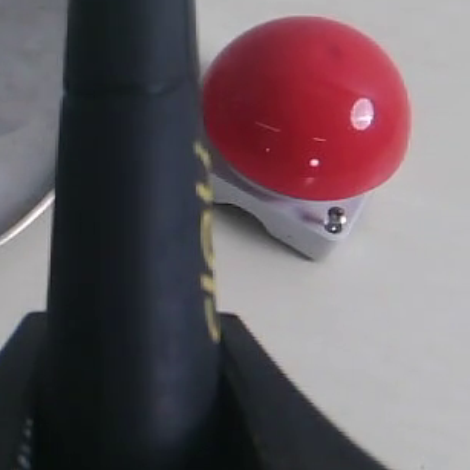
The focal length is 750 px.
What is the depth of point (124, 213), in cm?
9.1
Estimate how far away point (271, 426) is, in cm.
8.3
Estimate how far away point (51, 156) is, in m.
0.36
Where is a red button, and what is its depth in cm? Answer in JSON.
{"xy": [305, 101], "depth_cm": 31.0}
